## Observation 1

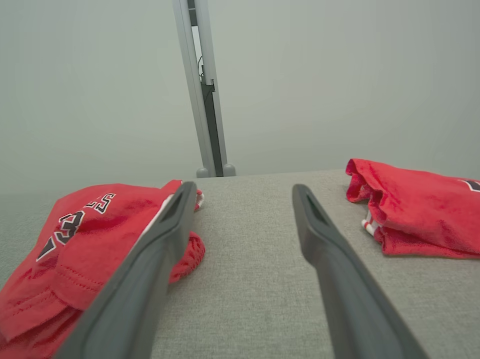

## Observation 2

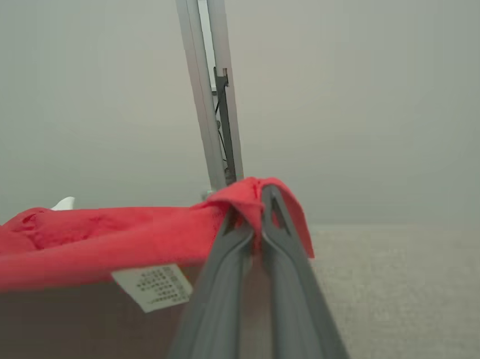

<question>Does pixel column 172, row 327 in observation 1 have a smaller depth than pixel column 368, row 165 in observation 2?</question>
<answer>Yes</answer>
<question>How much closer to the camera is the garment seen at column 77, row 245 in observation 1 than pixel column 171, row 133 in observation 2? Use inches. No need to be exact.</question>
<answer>16</answer>
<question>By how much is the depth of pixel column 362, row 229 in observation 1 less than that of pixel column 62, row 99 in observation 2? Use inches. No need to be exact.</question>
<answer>12</answer>
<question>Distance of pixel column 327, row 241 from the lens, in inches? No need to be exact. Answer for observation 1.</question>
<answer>3</answer>
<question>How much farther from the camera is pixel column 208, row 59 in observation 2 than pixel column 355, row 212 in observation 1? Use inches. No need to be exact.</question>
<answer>9</answer>
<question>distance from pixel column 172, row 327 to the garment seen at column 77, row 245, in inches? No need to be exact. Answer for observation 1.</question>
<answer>4</answer>
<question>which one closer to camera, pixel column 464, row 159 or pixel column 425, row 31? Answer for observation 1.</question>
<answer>pixel column 425, row 31</answer>
